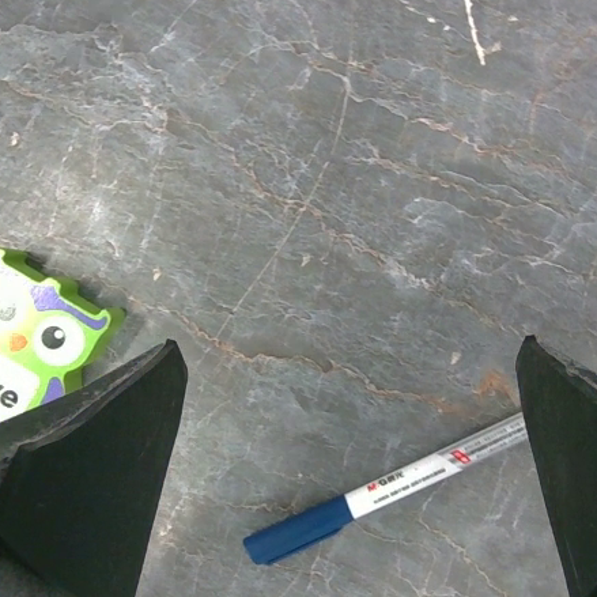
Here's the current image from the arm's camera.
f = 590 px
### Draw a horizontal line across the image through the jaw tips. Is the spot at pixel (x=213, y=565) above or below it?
Below

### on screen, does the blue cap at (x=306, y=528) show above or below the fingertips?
Below

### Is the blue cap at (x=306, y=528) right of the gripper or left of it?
Left

